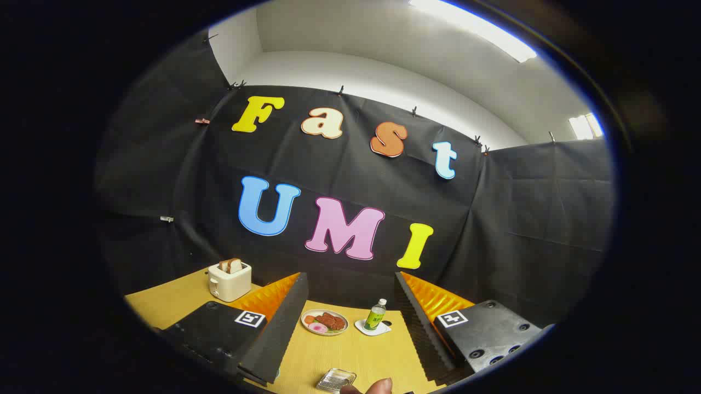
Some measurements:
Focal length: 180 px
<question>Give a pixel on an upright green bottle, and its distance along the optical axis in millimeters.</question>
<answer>(375, 316), 562mm</answer>
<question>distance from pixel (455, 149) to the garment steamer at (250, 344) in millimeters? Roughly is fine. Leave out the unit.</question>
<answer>no garment steamer in this image</answer>
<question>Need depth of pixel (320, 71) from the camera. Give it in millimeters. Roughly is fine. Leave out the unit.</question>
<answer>995</answer>
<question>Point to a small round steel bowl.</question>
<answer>not in frame</answer>
